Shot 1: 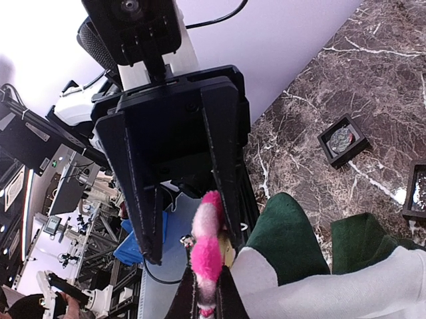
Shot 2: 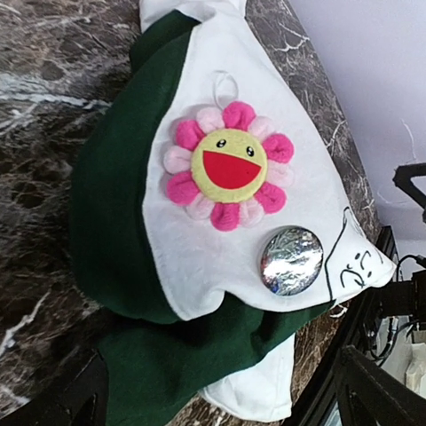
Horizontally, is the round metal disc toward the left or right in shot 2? right
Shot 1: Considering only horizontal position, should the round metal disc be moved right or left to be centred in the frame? left
